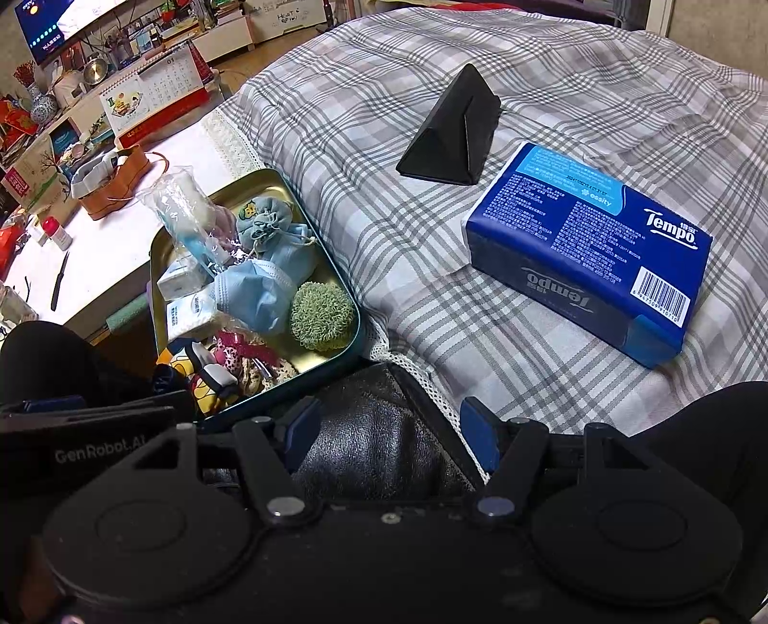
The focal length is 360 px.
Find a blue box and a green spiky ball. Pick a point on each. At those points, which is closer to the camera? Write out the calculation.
Blue box: at (558, 230), depth ≈ 19.3 cm
Green spiky ball: at (321, 313), depth ≈ 29.2 cm
Compare the depths: 19.3 < 29.2
Closer: blue box
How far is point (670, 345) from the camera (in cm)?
15.6
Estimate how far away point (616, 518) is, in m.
0.045
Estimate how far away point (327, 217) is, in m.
0.347
